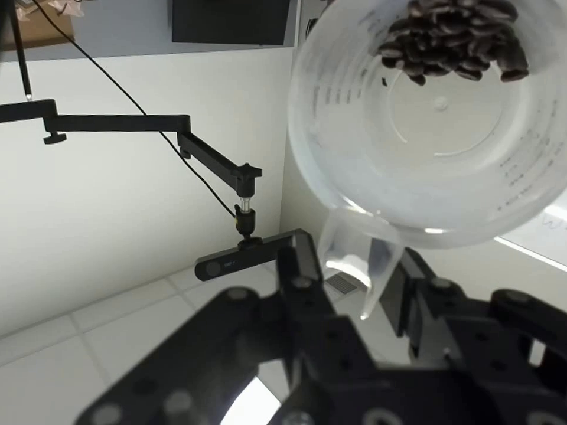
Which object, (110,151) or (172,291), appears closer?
(110,151)

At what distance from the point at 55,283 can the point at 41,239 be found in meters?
0.35

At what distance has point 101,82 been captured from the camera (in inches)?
83.75

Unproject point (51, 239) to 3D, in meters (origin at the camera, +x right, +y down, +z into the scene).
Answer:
(-1.333, 0.155, 2.431)

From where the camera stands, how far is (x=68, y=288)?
8.796 feet

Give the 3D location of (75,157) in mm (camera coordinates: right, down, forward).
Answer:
(-1116, -296, 2273)

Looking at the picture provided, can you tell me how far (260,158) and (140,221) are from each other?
0.96 m

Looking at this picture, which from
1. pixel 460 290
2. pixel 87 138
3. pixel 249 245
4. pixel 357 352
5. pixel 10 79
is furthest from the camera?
pixel 87 138

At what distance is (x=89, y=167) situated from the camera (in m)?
2.36

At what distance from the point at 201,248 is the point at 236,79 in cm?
132.1

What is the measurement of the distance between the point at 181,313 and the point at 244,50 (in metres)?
1.80

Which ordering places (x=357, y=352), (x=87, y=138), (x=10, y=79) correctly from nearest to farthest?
(x=357, y=352)
(x=10, y=79)
(x=87, y=138)

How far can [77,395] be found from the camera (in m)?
2.38

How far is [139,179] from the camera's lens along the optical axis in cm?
261.2

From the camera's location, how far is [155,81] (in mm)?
2298

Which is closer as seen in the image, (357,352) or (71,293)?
(357,352)

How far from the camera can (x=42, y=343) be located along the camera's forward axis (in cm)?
258.1

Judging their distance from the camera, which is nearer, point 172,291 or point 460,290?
point 460,290

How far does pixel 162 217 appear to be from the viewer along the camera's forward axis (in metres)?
2.89

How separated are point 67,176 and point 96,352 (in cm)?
110.4

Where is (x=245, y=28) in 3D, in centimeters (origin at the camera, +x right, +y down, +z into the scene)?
(-21.2, -103.5, 242.2)

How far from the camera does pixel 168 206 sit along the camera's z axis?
113.23 inches

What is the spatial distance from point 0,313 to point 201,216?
1.37 m
